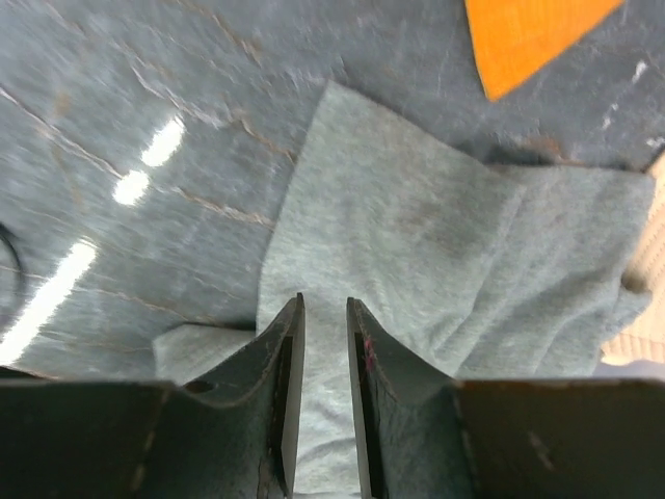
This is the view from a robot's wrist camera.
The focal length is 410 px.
Let me know whether pixel (368,442) is farther from the camera than 20 centimeters.
Answer: no
the depth at pixel (402,330)? Use centimetres. Tell me briefly.
Answer: Approximately 23.3 centimeters.
How far would I have to move to get from pixel (559,72) to pixel (448,348) in a straight line? Use centimetres. Tell me briefly.
Answer: I'd say 15.5 centimeters.
